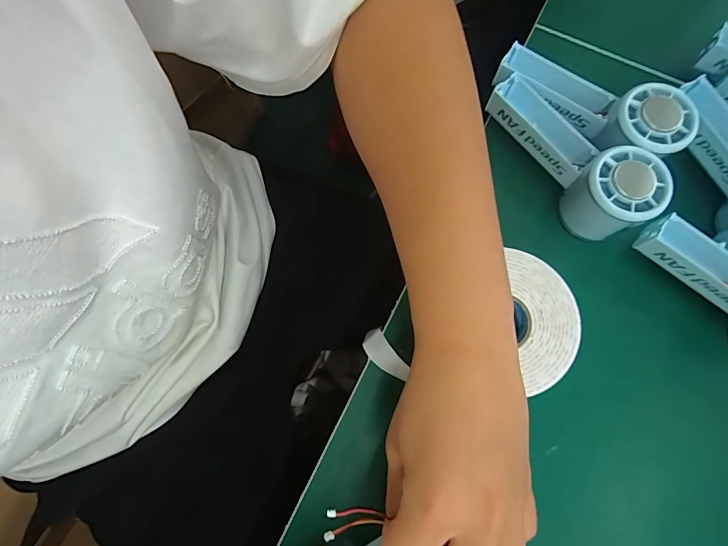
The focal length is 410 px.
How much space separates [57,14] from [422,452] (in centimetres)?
25.1

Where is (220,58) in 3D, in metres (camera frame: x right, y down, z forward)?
(-0.088, -0.132, 0.249)

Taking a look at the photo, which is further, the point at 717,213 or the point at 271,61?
the point at 717,213

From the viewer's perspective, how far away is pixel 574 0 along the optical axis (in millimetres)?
484

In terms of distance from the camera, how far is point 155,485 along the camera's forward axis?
444 millimetres

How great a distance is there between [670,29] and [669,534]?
538mm

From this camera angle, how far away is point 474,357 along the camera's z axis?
218 millimetres

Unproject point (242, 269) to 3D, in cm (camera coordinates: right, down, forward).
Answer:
(-12.0, -0.4, 40.1)

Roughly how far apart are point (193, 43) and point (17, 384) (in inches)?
8.85

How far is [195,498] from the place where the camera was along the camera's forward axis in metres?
0.450

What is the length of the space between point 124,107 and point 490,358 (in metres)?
0.230

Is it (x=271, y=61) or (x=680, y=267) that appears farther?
(x=680, y=267)

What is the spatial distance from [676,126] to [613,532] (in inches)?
11.64

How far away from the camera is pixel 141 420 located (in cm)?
37.3

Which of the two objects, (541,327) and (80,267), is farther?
(541,327)

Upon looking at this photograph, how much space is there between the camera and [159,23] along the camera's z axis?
20.7 cm

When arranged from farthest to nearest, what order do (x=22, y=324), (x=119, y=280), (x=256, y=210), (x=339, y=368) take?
(x=339, y=368) → (x=256, y=210) → (x=119, y=280) → (x=22, y=324)

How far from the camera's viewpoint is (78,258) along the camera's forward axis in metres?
0.232

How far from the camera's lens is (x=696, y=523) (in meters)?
0.290

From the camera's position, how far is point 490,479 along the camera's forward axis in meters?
0.198

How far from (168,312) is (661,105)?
0.411 meters

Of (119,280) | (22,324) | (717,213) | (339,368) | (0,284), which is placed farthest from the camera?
(339,368)

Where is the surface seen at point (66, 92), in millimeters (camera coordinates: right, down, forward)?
(-133, -81, 182)
